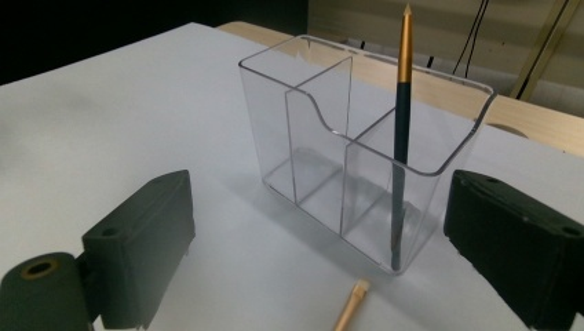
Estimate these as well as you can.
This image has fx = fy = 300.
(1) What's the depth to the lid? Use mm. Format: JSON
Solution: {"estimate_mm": null}
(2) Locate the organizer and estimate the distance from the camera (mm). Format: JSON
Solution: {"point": [358, 145], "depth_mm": 139}
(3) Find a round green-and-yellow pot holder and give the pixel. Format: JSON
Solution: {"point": null}
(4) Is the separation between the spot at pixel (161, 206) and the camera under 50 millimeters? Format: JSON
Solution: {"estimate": false}
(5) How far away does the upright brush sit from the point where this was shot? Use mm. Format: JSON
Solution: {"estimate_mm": 164}
